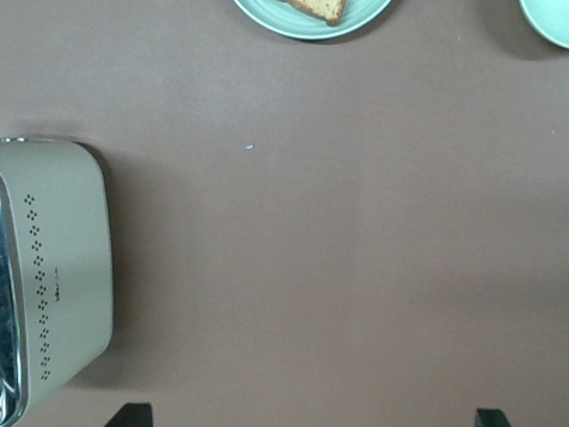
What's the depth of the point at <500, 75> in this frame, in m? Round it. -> 0.53
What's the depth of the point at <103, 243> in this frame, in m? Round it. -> 0.60
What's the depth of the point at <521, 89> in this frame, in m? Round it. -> 0.53
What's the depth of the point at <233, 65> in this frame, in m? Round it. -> 0.58
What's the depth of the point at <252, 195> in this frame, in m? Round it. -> 0.60
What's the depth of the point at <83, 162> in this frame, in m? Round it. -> 0.58
